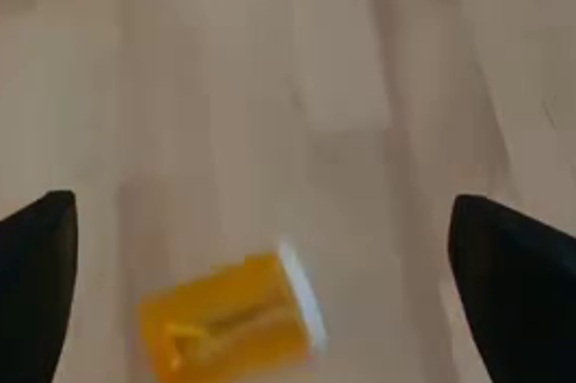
| the orange bottle maximum length | 3 inches. |
| camera range to the orange bottle | 11 inches. |
